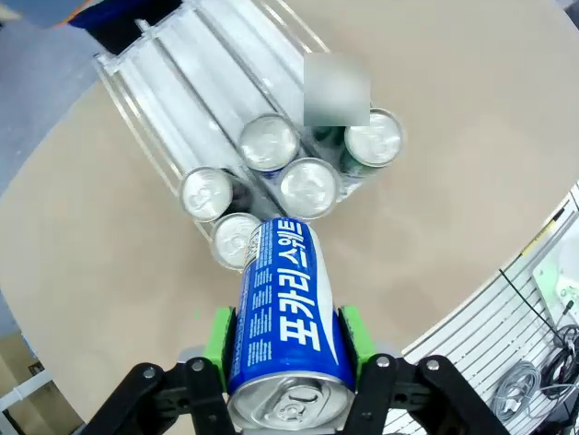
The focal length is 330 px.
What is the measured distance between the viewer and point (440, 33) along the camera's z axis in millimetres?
401

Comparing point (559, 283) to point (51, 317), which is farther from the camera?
point (559, 283)

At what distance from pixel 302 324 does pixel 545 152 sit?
19.69 inches

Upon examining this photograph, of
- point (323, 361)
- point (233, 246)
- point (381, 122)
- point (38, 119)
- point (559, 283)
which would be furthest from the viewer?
point (38, 119)

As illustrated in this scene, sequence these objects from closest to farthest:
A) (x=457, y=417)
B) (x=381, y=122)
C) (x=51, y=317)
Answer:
(x=457, y=417)
(x=381, y=122)
(x=51, y=317)

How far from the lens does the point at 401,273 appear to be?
0.413m

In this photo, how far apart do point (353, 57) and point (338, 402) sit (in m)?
0.421

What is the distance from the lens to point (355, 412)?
80mm

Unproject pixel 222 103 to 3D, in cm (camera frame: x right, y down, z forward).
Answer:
(-8.9, -15.0, 41.5)

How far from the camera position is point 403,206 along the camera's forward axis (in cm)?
41.1

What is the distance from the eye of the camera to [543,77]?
39.3 cm

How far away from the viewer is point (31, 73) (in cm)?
135.5

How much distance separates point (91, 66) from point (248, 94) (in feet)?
4.775

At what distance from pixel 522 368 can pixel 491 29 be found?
2.126ft

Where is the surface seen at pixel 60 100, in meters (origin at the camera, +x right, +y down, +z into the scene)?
(-1.182, -0.602, 1.348)

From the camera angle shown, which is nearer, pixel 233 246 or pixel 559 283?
pixel 233 246

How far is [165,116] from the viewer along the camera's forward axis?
1.372 feet

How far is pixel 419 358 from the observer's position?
0.543 m

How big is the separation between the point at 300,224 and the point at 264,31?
0.338 m

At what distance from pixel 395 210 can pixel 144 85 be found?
0.388 m

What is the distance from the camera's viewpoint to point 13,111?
4.456 ft

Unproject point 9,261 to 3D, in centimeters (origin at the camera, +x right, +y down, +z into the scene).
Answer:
(-51.1, 7.9, 44.6)
